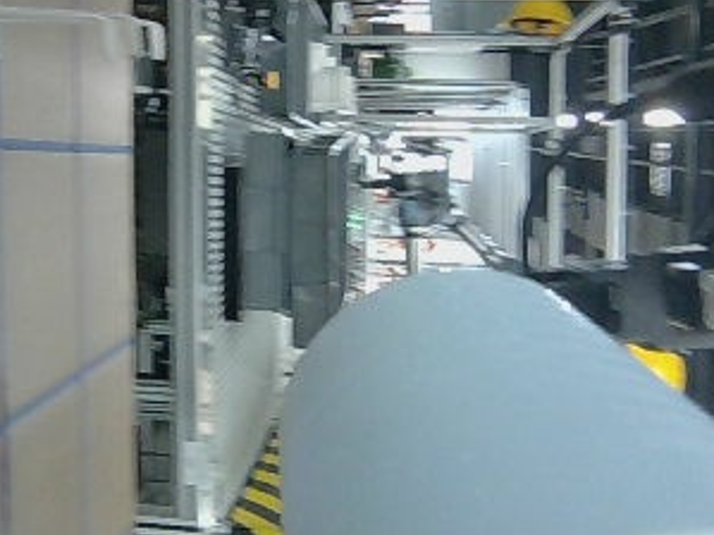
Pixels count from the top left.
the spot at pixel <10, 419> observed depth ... 0.82 meters.
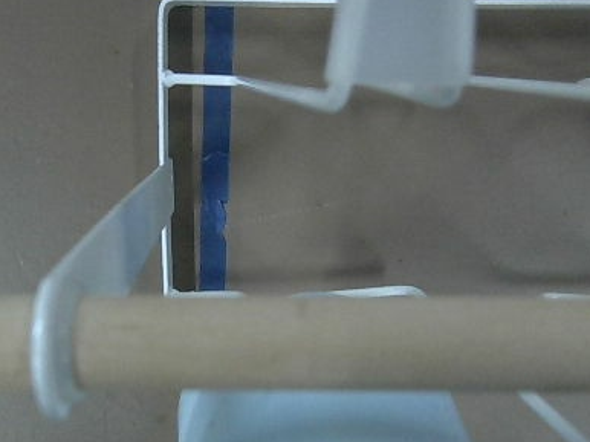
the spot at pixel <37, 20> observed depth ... 0.25 meters.
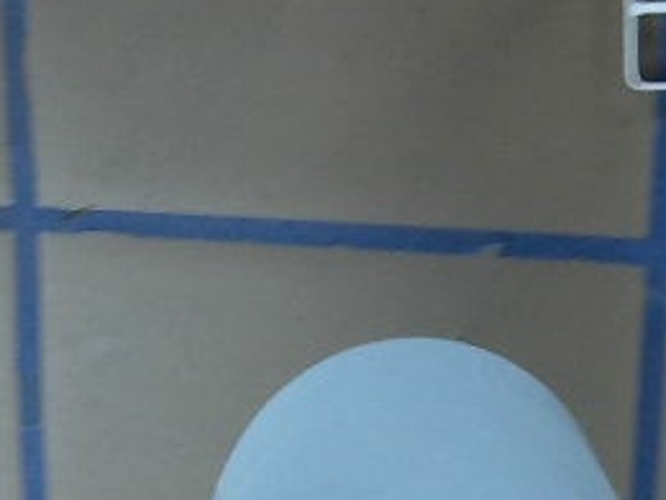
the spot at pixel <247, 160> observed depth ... 0.44 meters.
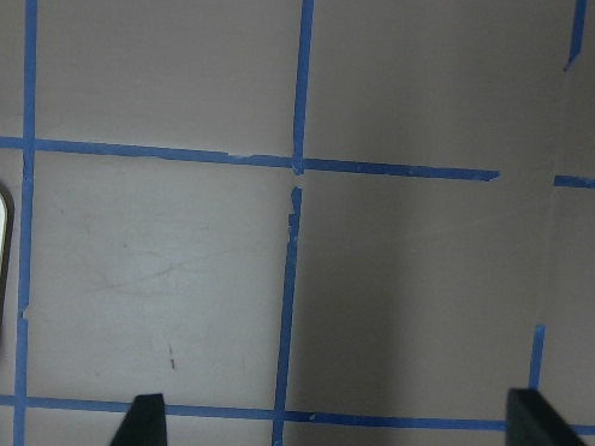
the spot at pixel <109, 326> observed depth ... 0.52 meters.
